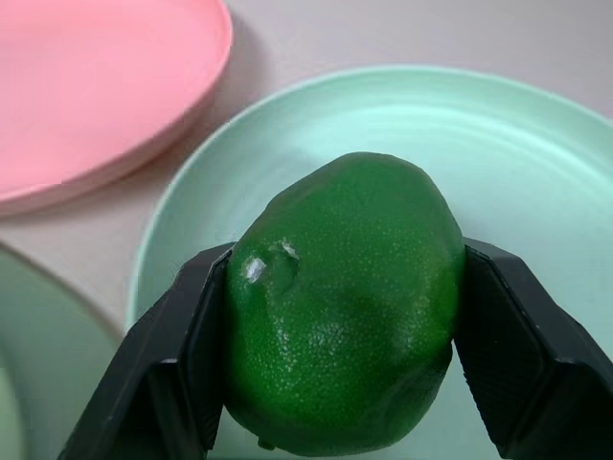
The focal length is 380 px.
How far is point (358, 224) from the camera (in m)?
0.074
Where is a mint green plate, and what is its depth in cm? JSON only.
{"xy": [518, 158], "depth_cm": 16.5}
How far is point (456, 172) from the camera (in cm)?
16.2
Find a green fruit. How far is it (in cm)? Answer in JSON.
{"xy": [346, 272], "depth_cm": 6.9}
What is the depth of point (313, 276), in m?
0.068
